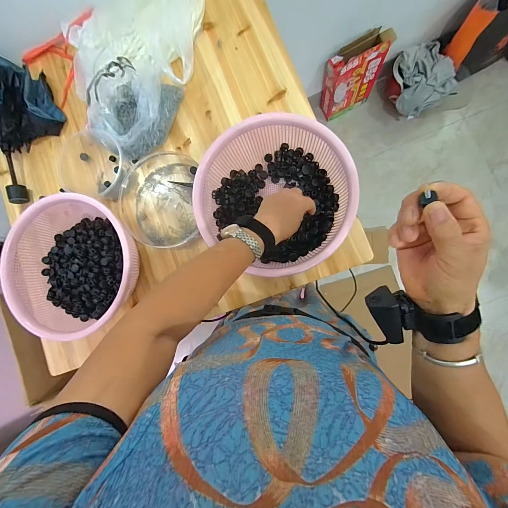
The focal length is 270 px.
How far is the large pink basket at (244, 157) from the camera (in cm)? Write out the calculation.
Edges: (192, 194), (359, 194)
Physical span ~ 31.6 cm
Span in the image = 359 - 192 = 167 px
Distance from the camera = focal length * physical span / span in the image = 270 * 31.6 / 167 = 51.1 cm
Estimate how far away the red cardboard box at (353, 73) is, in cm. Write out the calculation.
Edges: (371, 30), (327, 120)
Physical span ~ 42.9 cm
Span in the image = sqrt((371 - 327)**2 + (120 - 30)**2) = 100 px
Distance from the camera = focal length * physical span / span in the image = 270 * 42.9 / 100 = 115.8 cm
